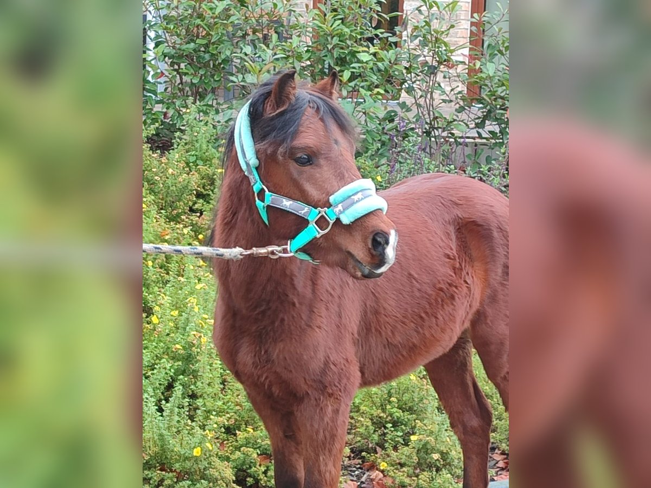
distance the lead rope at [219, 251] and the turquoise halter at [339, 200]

41 cm.

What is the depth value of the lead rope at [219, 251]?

264 cm.

